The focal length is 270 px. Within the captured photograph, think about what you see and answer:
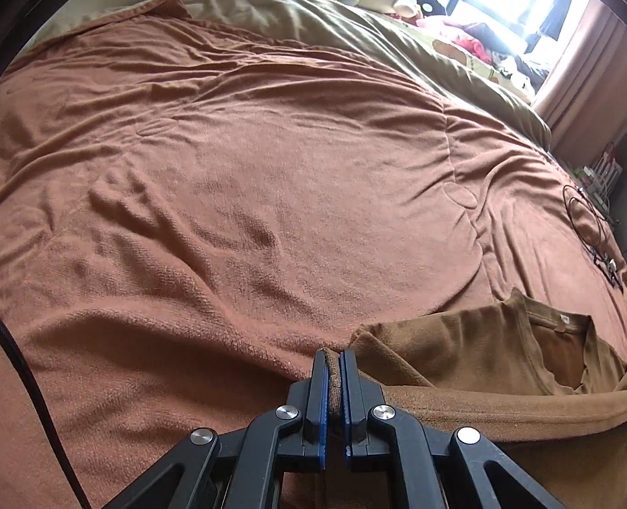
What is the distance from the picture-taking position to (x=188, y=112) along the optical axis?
11.56 inches

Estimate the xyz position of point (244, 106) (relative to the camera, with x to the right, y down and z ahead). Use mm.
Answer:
(-94, -201, 323)

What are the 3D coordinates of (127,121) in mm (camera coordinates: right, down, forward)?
(-238, -178, 261)

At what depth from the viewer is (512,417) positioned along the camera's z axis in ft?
0.284

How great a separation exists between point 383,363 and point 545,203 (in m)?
0.529

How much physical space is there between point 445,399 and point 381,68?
0.666 metres

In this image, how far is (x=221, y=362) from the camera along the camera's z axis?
12.2cm

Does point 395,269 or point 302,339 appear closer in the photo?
point 302,339

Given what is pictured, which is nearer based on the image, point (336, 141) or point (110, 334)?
point (110, 334)

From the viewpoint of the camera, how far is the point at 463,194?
1.023ft

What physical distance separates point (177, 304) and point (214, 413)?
0.060 meters

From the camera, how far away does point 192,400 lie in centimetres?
11.1

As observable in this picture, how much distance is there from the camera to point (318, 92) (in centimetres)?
36.1

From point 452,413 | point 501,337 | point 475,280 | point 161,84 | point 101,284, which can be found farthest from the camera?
point 161,84

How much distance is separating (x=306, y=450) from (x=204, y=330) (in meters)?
0.082

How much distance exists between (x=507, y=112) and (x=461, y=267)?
2.866ft

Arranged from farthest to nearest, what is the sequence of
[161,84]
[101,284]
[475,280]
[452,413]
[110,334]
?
1. [161,84]
2. [475,280]
3. [101,284]
4. [110,334]
5. [452,413]

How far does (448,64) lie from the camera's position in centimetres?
66.5

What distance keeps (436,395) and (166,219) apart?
0.639ft

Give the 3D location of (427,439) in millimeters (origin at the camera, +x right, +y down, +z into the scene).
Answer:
(33, 53, 61)

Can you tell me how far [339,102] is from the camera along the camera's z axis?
367 millimetres

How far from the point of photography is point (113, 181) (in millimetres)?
196

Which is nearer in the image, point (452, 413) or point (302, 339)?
point (452, 413)
